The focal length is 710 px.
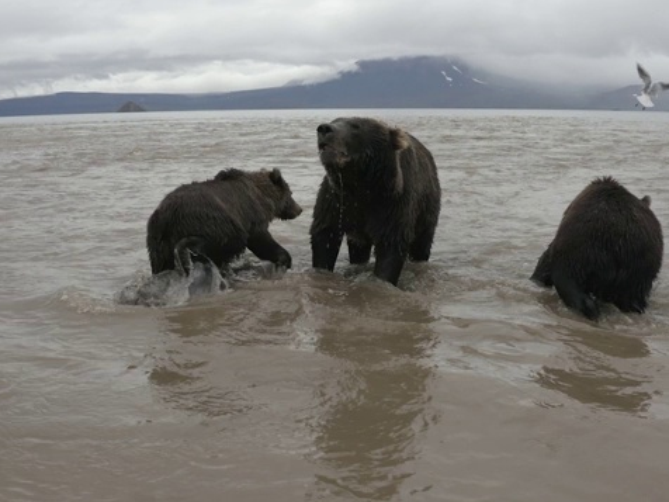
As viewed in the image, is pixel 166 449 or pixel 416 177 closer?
pixel 166 449

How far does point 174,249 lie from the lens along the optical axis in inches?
245

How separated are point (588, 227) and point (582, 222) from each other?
90 millimetres

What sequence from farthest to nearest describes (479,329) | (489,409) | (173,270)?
(173,270) > (479,329) > (489,409)

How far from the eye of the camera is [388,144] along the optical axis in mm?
6417

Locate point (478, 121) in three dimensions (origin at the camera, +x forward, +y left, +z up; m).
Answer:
(56.23, -11.43, 10.26)

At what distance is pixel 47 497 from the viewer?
106 inches

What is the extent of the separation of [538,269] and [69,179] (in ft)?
40.7

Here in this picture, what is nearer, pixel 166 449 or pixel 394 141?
pixel 166 449

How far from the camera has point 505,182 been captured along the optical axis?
14.8 metres

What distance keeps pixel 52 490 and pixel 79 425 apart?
0.60 metres

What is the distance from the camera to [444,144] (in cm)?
2670

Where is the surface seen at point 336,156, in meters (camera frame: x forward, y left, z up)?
(6.01, -0.02, 0.79)

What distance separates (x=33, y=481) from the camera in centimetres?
280

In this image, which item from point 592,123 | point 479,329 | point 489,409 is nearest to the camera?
point 489,409

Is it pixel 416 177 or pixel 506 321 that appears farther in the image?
pixel 416 177

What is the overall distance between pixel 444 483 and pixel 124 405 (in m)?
1.68

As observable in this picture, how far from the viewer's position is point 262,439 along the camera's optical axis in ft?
10.4

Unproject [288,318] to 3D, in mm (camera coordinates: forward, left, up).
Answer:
(5280, 336, -498)

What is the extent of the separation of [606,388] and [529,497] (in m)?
1.40

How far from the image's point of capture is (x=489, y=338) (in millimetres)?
4747

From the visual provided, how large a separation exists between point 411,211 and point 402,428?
3.83 meters

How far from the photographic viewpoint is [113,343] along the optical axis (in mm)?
4619
